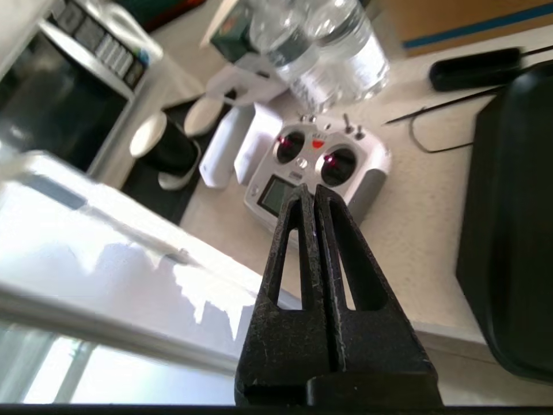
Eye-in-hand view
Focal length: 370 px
Could you estimate how far the white remote controller near <348, 167> is from the camera?
=> 43.9 centimetres
Could you estimate how far pixel <142, 308> is from the camera?
=> 21.7 centimetres
Could you estimate how far the black tray near <521, 241> is from the camera?
=> 32.4 centimetres
Could you estimate how far pixel <526, 214> is from the camera?
=> 32.9 centimetres
